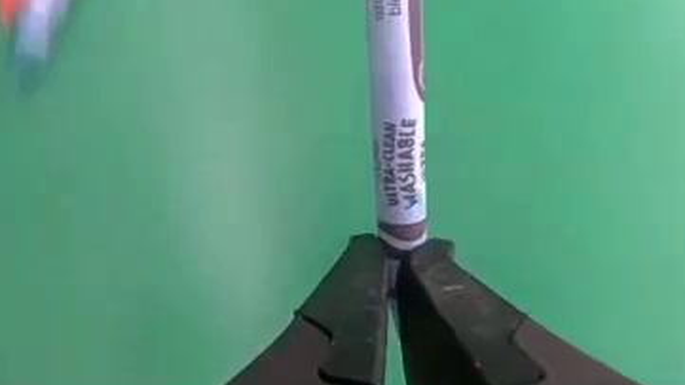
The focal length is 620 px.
Prompt: What's the depth to point (88, 342)? Give it in centimetres. Number only.
Response: 16.4

Prompt: Compute the norm of the vector from point (76, 363) to point (266, 266). Give it in centimetres. Number only.
Response: 5.5

Prompt: Which is further into the scene, point (266, 266) or point (365, 287)?
Response: point (266, 266)

Prompt: Along the camera's optical axis, how much farther is point (74, 88) than point (376, 270)? Give it in centimetres. Number only.
Response: 7.8

Prompt: What's the depth of point (334, 139) in this frame? Give it in centimetres. Number only.
Response: 17.1

